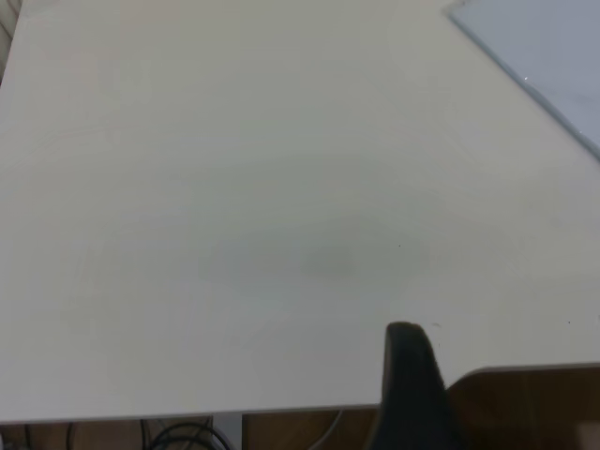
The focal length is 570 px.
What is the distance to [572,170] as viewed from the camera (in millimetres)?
532

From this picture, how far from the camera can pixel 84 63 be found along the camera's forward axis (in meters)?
0.611

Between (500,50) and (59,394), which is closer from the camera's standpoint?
(59,394)

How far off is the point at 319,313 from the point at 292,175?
0.138 meters

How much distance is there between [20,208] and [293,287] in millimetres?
269

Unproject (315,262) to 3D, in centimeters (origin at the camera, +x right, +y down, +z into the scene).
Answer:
(0.8, 2.7, 50.4)

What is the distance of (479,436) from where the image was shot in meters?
1.170

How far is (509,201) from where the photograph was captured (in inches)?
20.53

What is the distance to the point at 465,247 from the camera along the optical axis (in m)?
0.504

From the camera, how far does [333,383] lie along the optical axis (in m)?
0.459

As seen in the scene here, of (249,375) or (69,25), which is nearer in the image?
(249,375)

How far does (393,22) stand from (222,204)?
27.5 cm

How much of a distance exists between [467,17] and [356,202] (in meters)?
0.252

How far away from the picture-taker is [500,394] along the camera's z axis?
1.191 metres

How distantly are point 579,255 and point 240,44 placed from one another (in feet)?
1.290

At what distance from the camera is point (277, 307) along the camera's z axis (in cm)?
48.8

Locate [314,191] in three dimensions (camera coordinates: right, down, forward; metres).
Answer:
(0.008, -0.038, 0.534)

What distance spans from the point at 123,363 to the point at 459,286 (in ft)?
0.942

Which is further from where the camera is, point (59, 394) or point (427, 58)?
point (427, 58)

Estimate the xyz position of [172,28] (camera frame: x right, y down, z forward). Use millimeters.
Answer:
(-144, -221, 627)

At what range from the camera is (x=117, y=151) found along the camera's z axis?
0.563 metres
